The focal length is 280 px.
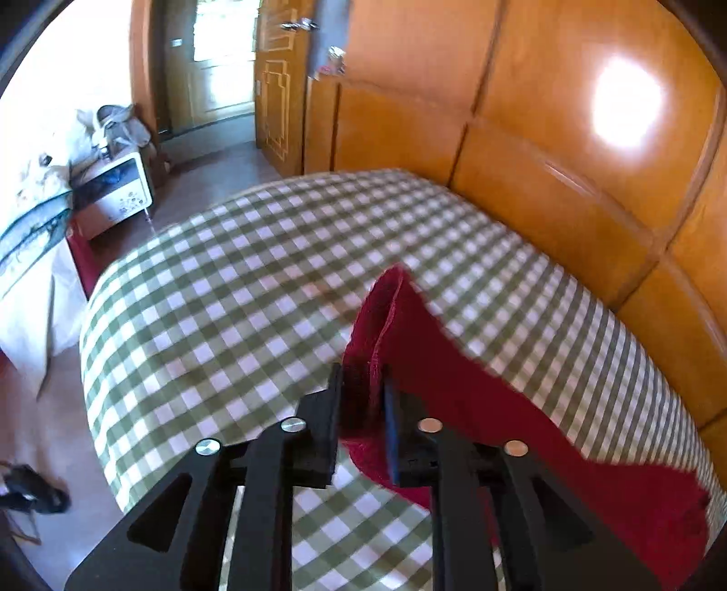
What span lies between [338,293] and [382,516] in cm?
19.6

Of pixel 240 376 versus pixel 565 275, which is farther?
pixel 565 275

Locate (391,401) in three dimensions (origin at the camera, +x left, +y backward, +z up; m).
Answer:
(-0.010, -0.092, -0.034)

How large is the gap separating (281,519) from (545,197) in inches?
18.75

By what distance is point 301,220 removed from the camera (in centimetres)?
32.8

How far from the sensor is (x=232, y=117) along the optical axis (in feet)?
5.708

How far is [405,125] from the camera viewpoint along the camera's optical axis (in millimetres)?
468

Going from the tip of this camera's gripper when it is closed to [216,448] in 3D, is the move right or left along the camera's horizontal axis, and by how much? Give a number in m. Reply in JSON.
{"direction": "left", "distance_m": 0.042}

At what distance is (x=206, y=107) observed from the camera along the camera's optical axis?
1662mm

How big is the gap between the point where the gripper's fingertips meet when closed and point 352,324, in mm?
119

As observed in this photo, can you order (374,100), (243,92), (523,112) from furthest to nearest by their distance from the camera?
(243,92), (374,100), (523,112)

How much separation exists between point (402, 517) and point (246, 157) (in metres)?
2.103

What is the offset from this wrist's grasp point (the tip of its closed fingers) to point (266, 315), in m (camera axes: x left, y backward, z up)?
(0.086, -0.108, 0.023)

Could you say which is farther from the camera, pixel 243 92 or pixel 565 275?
pixel 243 92

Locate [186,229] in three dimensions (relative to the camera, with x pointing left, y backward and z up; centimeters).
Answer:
(22.6, -29.5, 9.3)

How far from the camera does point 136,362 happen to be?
0.607 ft

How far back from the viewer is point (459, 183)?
0.451m

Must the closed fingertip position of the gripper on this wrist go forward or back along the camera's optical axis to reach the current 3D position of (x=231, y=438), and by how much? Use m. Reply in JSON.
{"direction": "forward", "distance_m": 0.038}

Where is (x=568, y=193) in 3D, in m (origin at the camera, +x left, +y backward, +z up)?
(-0.308, -0.314, 0.163)

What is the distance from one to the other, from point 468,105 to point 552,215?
22.9 centimetres

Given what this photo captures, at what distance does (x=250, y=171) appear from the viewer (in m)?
1.536

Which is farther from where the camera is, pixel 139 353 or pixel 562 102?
pixel 562 102

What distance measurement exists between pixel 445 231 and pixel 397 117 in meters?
0.299

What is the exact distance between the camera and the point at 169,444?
0.502 ft

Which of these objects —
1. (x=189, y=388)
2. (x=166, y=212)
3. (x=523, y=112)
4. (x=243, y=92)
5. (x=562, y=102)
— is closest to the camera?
(x=189, y=388)

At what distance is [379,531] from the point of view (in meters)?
0.142

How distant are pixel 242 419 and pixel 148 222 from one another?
157.1 centimetres
